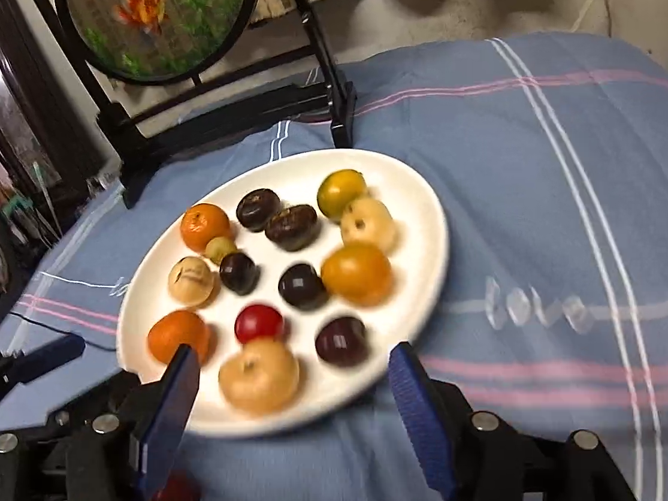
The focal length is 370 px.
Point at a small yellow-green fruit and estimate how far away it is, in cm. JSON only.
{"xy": [219, 249], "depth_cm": 28.9}
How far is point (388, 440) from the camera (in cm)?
16.3
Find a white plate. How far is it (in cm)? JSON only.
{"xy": [434, 249], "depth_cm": 20.3}
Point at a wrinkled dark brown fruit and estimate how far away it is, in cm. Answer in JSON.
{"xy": [293, 226], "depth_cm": 27.4}
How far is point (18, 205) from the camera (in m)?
1.49
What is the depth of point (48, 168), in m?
1.37
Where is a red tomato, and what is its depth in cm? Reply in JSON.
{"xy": [176, 494], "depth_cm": 16.5}
